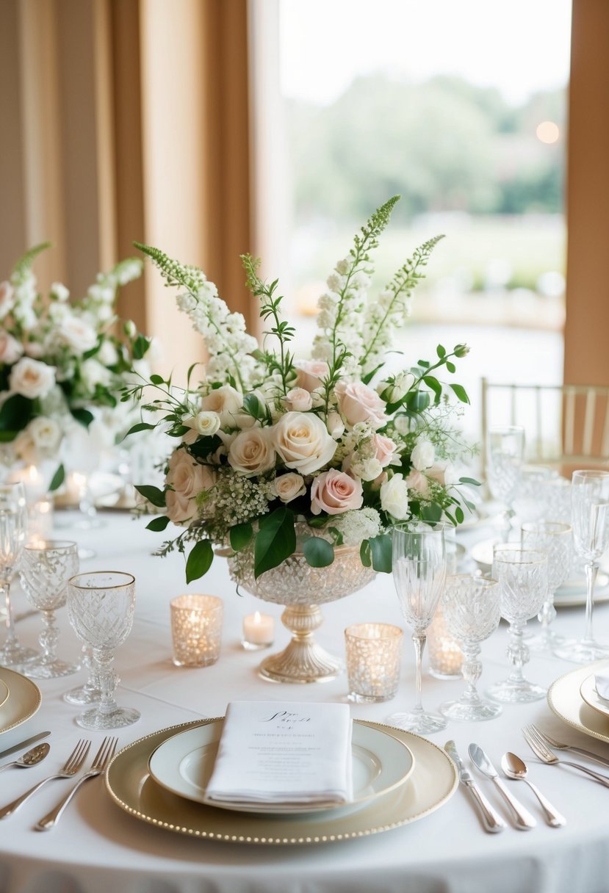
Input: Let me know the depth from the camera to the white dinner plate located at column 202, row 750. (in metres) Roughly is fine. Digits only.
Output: 1.4
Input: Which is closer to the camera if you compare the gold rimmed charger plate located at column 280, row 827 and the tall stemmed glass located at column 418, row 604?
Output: gold rimmed charger plate
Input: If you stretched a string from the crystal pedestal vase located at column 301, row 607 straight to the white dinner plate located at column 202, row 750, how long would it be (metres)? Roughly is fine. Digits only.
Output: 0.3
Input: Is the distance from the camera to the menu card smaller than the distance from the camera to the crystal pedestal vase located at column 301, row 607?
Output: Yes
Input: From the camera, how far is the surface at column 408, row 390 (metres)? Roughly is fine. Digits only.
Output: 1.7
